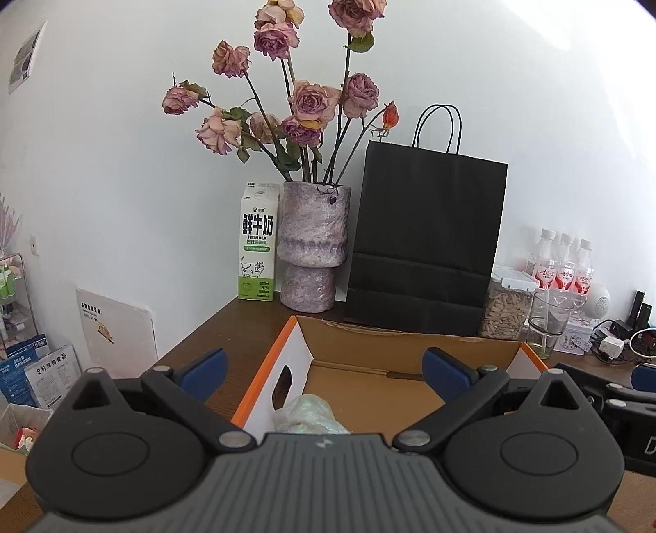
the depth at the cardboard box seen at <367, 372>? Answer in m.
0.409 m
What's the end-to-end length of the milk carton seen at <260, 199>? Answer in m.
0.236 m
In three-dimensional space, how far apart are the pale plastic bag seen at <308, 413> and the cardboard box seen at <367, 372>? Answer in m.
0.180 m
